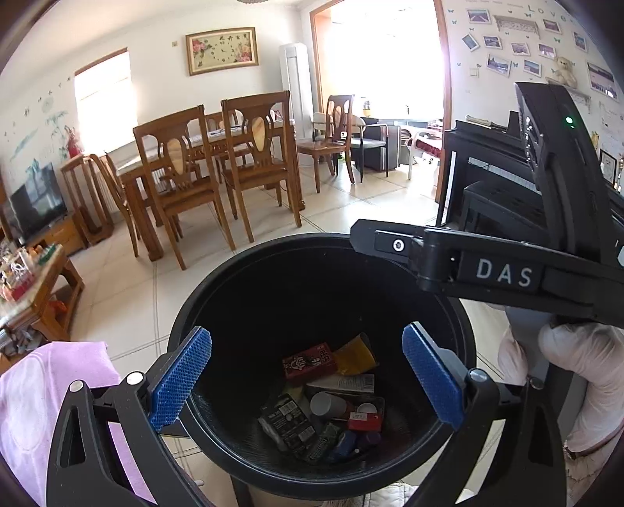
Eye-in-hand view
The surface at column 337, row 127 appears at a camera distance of 226 centimeters.
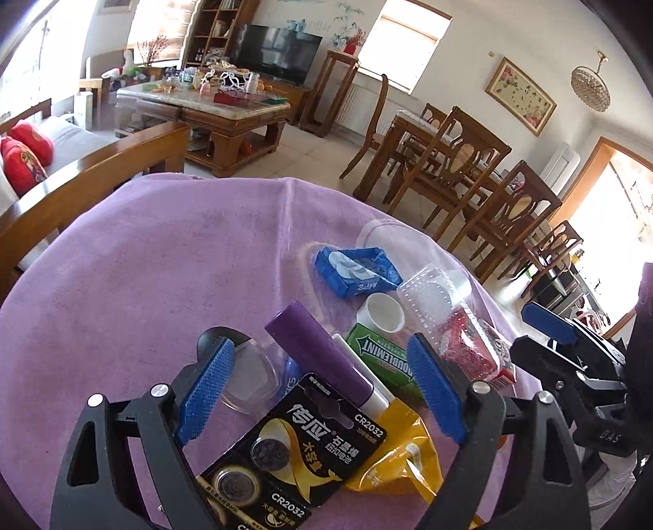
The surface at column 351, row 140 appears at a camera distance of 286 centimeters.
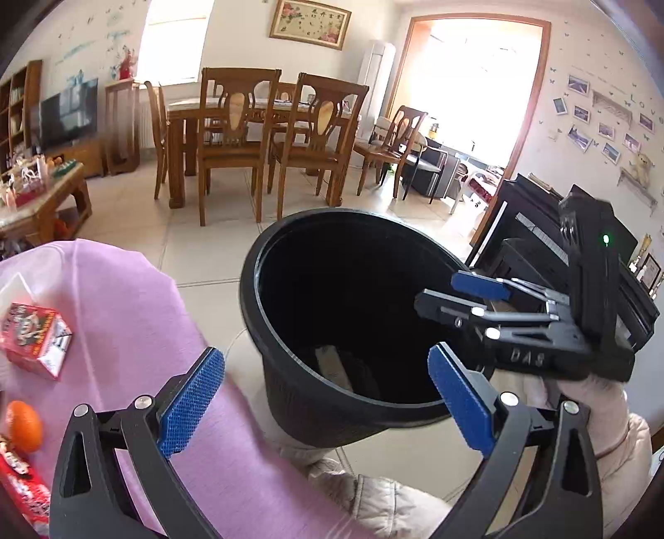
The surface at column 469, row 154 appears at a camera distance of 278 centimeters.
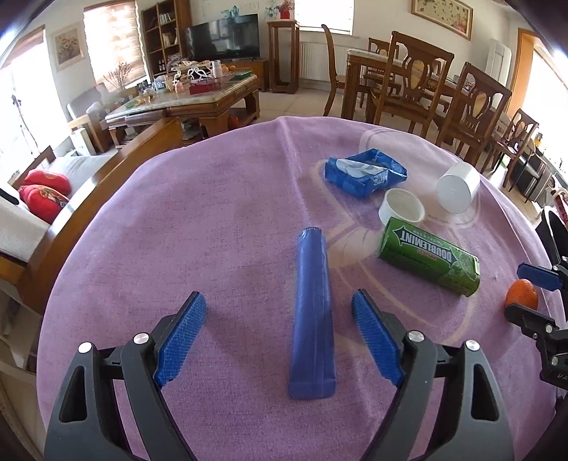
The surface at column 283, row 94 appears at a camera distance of 236 centimeters.
